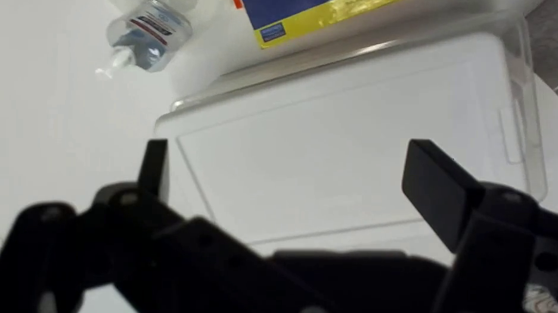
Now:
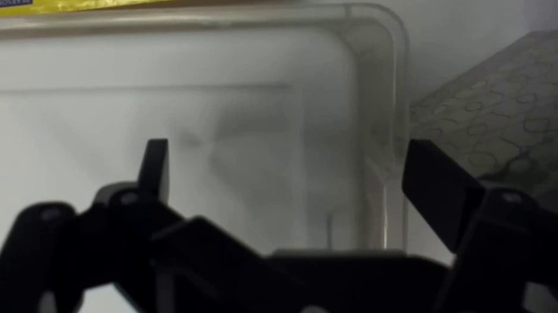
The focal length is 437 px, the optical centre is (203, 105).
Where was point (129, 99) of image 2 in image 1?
[390, 84]
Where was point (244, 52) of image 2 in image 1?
[444, 52]
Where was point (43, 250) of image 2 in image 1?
on the gripper
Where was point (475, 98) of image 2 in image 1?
out of view
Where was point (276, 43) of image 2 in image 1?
[460, 45]
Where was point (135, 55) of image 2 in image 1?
[389, 65]
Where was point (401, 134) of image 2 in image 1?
[527, 64]
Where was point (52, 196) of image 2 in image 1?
[359, 132]
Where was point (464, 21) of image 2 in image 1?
out of view
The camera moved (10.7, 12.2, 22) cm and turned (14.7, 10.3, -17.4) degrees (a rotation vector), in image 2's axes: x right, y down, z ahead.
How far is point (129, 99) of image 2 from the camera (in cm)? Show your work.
Same point in image 1: (390, 84)
Lens distortion: small
Corrected for the turn = (390, 84) rotated by (-14.7, -10.3, 17.4) degrees = (289, 239)
Shift in x = 289 - 129 = 160 px
Pixels from centre = 289 - 203 = 86 px
Depth = (focal length × move right - pixels from centre × move ahead) / shift = (437 × 10.7 - 86 × 22) / 160 = (4675.9 - 1892) / 160 = 2783.9 / 160 = 17.4 cm
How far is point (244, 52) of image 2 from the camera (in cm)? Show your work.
Same point in image 1: (444, 52)
Lens distortion: small
Corrected for the turn = (444, 52) rotated by (-14.7, -10.3, 17.4) degrees = (342, 222)
Shift in y = 222 - 52 = 170 px
Pixels from centre = 222 - 105 = 117 px
Depth = (focal length × move down - pixels from centre × move ahead) / shift = (437 × 12.2 - 117 × 22) / 170 = (5331.4 - 2574) / 170 = 2757.4 / 170 = 16.2 cm
